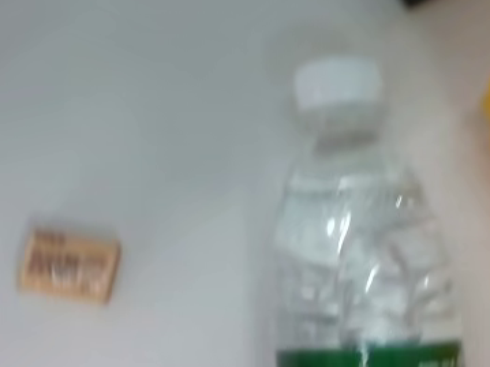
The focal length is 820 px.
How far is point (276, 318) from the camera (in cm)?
29.6
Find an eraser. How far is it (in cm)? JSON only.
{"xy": [68, 263], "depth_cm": 29.0}
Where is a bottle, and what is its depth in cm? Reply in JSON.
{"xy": [352, 255], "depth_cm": 26.5}
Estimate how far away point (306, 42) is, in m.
0.33
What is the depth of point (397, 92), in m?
0.32
